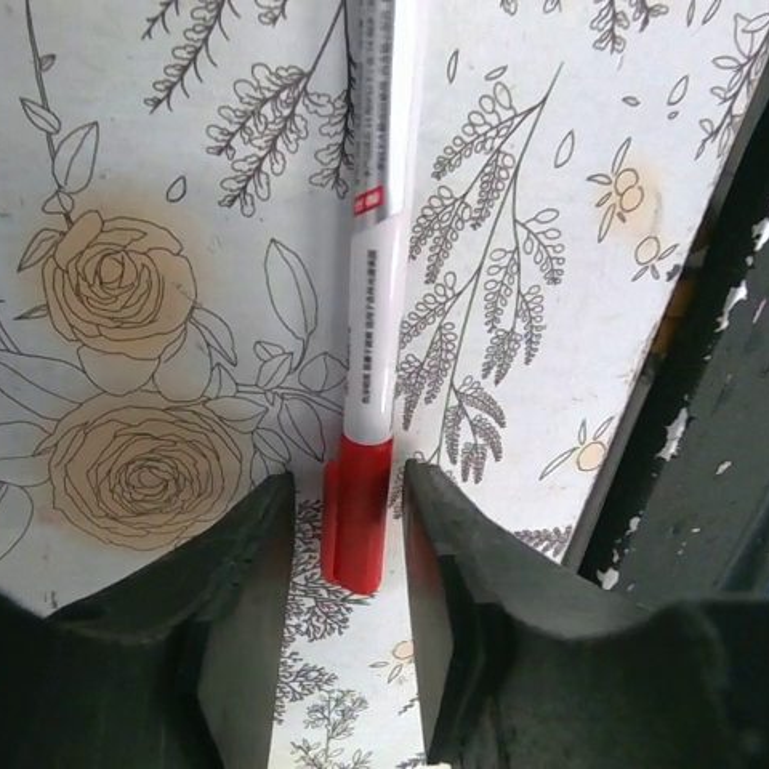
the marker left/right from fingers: Right by 0.3 cm
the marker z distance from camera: 15.1 cm
